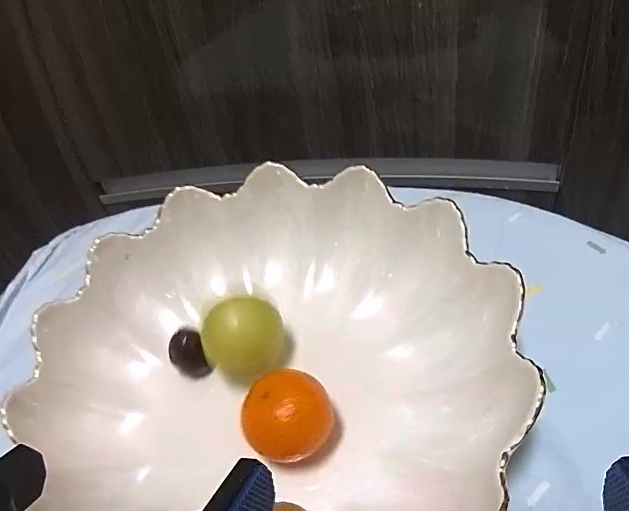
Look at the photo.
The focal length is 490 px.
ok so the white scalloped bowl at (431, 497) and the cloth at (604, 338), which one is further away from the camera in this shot The more distant is the cloth.
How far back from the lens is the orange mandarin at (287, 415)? That's 8.9 in.
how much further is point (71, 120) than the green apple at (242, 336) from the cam Just about 11.7 in.
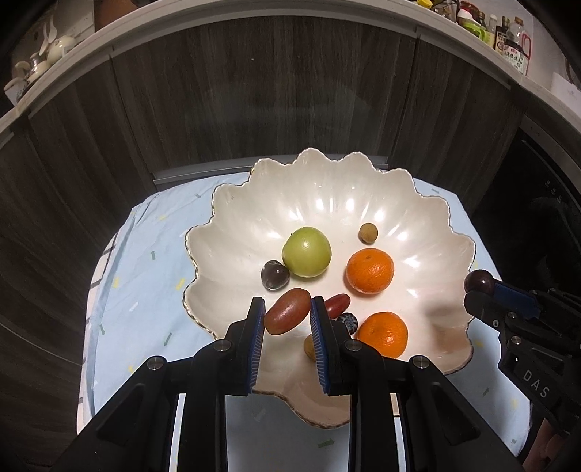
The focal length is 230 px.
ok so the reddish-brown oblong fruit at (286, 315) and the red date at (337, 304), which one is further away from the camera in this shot The more distant is the red date.
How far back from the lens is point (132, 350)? That's 6.7 in.
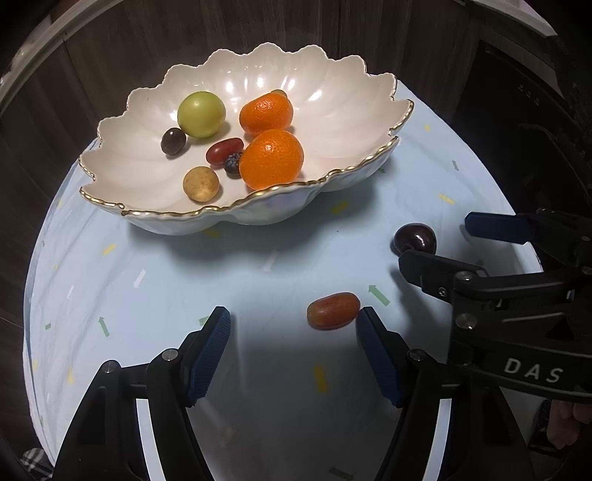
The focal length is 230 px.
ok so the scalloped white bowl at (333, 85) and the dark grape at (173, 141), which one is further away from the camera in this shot The more distant is the scalloped white bowl.
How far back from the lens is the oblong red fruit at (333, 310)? That's 4.5 in.
